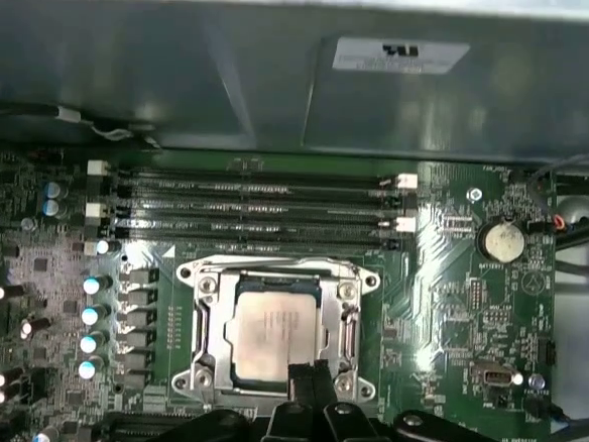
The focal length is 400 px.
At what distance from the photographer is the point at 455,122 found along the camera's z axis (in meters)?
0.15

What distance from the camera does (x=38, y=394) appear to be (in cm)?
19.4

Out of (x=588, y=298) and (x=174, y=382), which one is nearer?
(x=174, y=382)

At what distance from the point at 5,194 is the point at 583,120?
0.26 m

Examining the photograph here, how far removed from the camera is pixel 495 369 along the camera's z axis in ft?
0.63

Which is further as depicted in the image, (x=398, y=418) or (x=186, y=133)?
(x=186, y=133)

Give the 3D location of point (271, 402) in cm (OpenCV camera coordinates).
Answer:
(-1.1, 9.0, 19.7)

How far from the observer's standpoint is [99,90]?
13.4 cm

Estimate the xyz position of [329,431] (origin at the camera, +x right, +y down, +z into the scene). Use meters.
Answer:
(0.009, 0.054, 0.102)

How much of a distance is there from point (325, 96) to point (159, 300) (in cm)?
13.3

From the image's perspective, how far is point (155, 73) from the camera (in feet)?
0.38

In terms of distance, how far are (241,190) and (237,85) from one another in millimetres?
85

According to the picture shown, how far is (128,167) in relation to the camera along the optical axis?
0.20 m

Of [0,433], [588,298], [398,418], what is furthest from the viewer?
[588,298]

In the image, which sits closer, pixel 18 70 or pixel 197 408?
pixel 18 70

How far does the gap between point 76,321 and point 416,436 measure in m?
0.17

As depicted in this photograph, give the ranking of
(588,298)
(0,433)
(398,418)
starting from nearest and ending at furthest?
(398,418), (0,433), (588,298)

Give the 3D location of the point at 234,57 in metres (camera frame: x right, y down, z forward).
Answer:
(-0.015, -0.042, 0.101)

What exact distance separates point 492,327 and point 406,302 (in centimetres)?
4.6

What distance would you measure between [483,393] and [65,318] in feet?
0.71

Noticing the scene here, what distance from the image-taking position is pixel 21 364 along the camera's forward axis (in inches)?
7.77

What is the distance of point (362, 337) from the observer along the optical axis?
0.20 meters

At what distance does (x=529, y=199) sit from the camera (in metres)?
0.21
